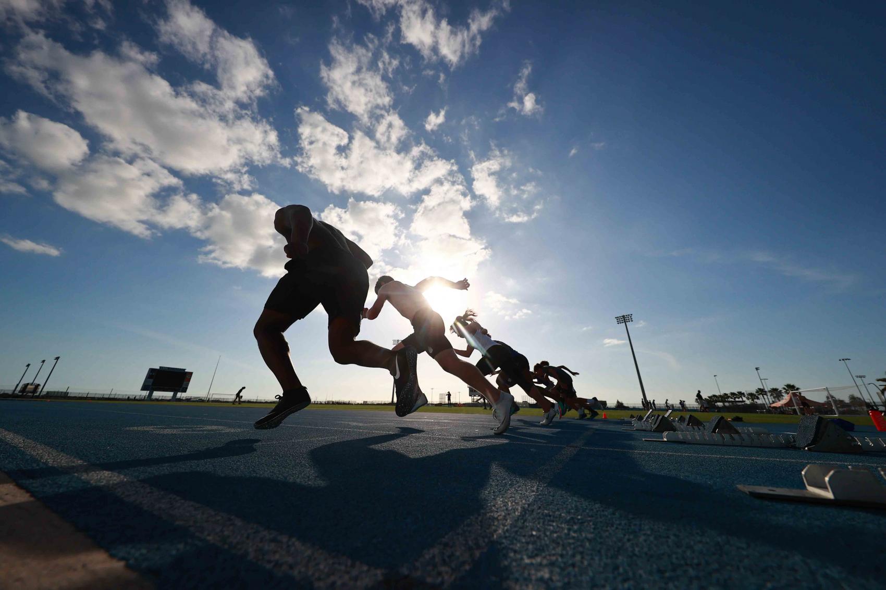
I need the width of the silhouetted runner at column 340, row 300. Use meters. -> I'd say 0.54 m.
What's the depth of the silhouetted runner at column 340, row 300 in this frame? Use meters. -> The camera is 1.96 m from the silhouetted runner at column 340, row 300.
